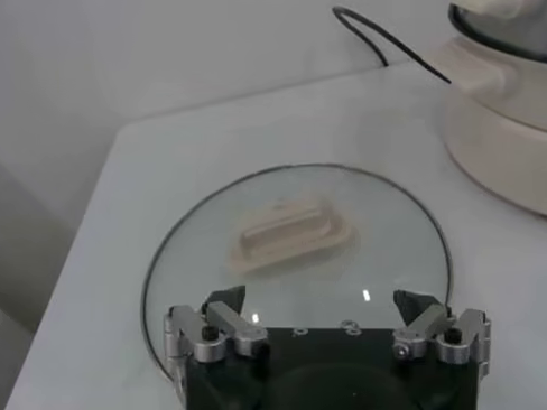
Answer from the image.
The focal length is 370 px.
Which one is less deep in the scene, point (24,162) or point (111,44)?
Point (111,44)
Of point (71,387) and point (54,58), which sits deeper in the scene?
Point (54,58)
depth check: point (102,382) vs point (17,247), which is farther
Point (17,247)
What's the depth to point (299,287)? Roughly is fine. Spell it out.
Thirty-two centimetres
